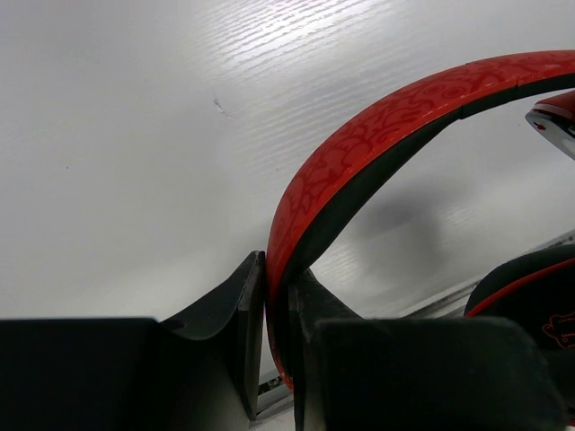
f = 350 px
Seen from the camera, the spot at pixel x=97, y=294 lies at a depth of 23.4 centimetres.
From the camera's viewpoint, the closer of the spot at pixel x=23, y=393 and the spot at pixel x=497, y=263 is the spot at pixel x=23, y=393.
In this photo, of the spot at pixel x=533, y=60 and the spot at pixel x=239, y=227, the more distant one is the spot at pixel x=239, y=227.
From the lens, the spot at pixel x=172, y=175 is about 22.8 centimetres away.
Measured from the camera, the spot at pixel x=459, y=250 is 26.0 centimetres away.
